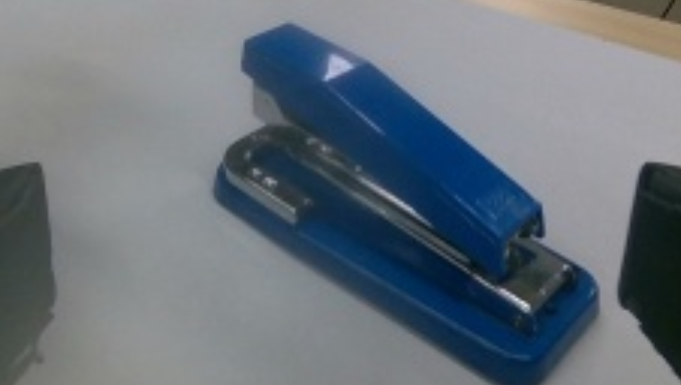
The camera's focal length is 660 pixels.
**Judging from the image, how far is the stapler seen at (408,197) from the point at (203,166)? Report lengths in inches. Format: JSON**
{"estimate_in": 3.9}

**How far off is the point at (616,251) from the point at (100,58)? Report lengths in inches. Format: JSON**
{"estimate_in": 10.2}

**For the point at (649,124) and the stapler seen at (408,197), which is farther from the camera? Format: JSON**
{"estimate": "point at (649,124)"}

